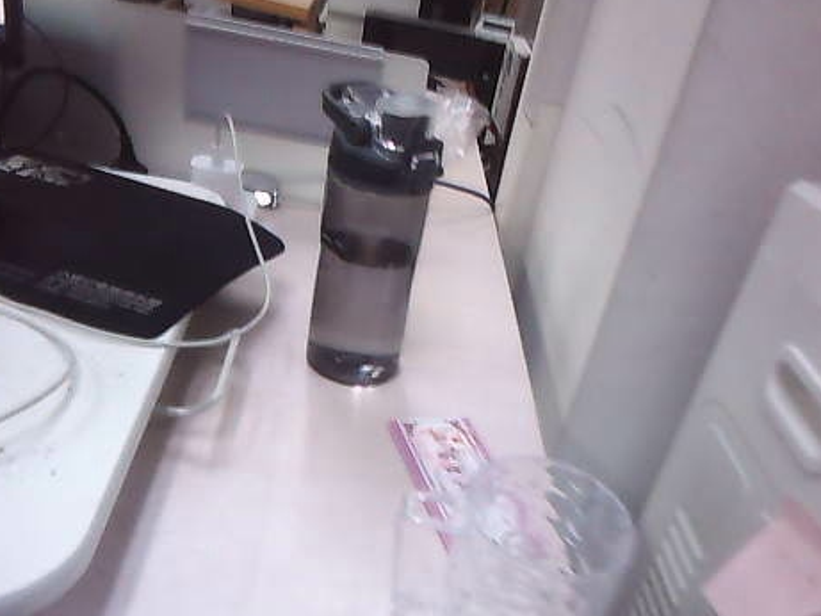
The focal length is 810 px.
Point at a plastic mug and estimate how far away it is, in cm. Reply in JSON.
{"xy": [520, 591], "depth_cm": 34.1}
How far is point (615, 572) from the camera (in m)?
0.344
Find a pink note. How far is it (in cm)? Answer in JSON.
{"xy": [779, 575], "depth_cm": 42.7}
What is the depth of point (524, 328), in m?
0.826
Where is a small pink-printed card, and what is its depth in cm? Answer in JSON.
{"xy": [440, 462], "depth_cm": 53.0}
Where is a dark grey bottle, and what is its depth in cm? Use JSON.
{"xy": [365, 228], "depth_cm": 52.9}
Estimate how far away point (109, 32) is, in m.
0.751
